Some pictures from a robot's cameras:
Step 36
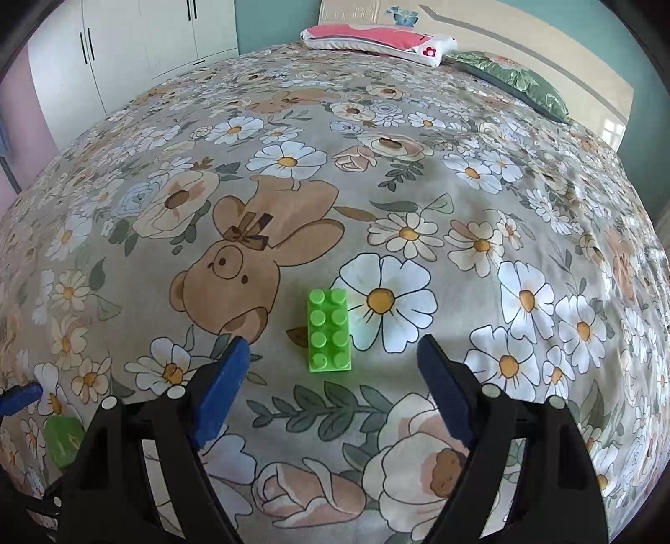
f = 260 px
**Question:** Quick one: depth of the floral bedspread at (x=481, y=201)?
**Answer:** It's about 21.1 centimeters away.

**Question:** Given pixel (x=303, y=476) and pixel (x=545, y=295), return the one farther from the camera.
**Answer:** Pixel (x=545, y=295) lies farther out.

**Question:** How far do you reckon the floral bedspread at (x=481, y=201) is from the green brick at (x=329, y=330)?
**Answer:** Looks like 19.5 centimeters.

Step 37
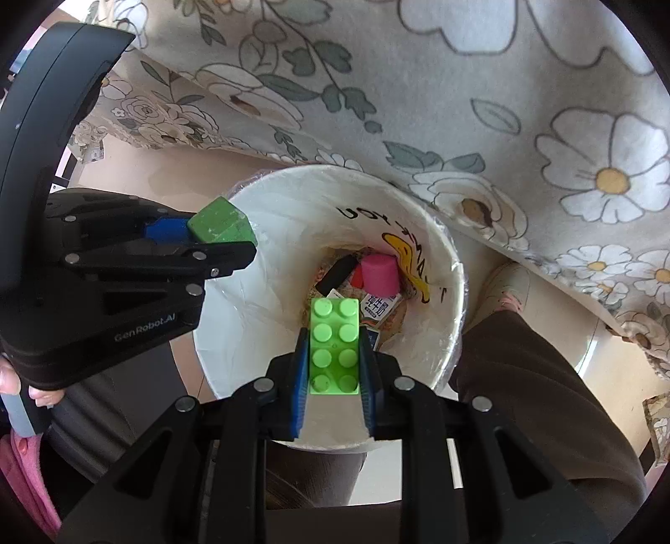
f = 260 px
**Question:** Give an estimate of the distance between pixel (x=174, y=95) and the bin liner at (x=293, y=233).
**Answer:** Just about 22.1 centimeters.

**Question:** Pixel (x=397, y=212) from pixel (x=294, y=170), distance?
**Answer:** My estimate is 9.6 centimeters.

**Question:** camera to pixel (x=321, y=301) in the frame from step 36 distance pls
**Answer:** Depth: 12.8 centimeters.

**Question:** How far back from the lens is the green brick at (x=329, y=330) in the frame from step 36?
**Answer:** 12.5 centimeters or so.

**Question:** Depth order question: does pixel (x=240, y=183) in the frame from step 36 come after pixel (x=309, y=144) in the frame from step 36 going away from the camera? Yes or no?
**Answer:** no

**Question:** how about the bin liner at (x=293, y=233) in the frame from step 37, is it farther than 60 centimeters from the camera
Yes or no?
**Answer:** no

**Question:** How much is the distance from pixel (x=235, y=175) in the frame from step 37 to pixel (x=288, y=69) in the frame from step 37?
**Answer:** ~63.3 centimeters

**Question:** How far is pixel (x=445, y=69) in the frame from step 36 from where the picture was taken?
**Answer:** Its depth is about 66.0 centimeters.

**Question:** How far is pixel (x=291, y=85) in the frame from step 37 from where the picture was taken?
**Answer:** It's 8.7 centimeters away.

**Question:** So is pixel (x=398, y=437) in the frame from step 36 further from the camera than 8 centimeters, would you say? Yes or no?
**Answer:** yes

